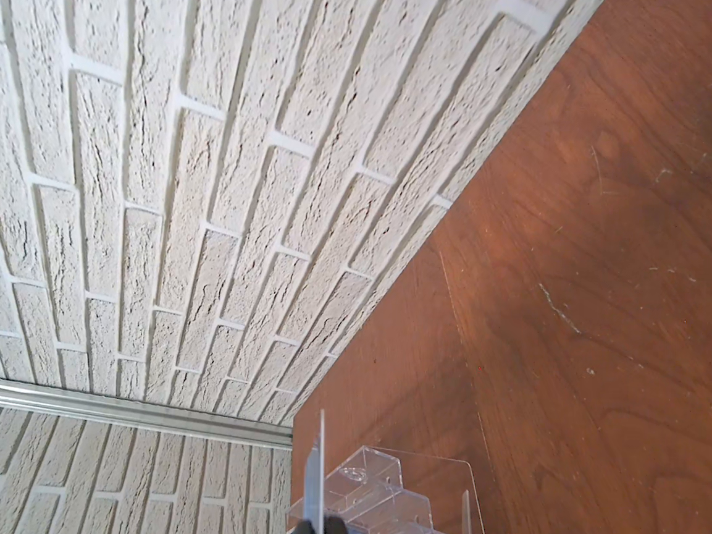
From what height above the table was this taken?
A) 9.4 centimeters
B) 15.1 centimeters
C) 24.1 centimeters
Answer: C) 24.1 centimeters
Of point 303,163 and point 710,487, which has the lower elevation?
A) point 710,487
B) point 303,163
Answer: A) point 710,487
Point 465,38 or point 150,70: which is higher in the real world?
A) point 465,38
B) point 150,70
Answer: B) point 150,70
